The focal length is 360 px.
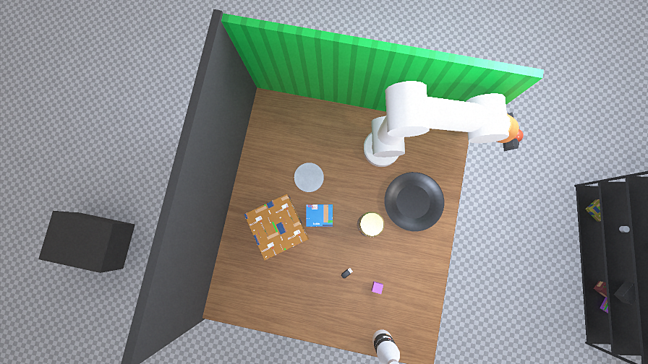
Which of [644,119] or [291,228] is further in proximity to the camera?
[644,119]

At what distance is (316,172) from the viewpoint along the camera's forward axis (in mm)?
1189

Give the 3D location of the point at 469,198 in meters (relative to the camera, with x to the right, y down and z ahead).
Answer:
(0.788, 0.088, 1.973)

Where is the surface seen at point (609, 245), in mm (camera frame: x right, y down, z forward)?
(1362, 305, 1741)

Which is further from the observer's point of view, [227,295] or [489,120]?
[227,295]

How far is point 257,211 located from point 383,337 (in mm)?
519

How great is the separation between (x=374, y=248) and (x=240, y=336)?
3.718ft

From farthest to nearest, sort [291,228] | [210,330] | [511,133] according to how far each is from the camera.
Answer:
[210,330] > [291,228] > [511,133]

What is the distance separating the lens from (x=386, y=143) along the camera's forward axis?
3.227ft

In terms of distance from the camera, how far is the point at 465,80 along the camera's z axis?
889mm

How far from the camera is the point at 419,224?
114.8 centimetres

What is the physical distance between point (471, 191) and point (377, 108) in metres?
1.038

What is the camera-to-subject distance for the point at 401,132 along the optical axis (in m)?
0.808

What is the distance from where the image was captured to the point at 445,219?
116.2 centimetres

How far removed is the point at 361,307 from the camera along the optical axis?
1.133 m

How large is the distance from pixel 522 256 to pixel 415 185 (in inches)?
44.44

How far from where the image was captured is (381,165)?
115.8cm

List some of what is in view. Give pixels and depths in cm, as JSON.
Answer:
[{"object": "plate", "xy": [414, 201], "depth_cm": 116.8}, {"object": "coaster", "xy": [309, 177], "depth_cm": 118.8}, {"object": "can", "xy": [370, 224], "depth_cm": 105.7}, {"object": "box", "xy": [276, 227], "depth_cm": 110.4}]
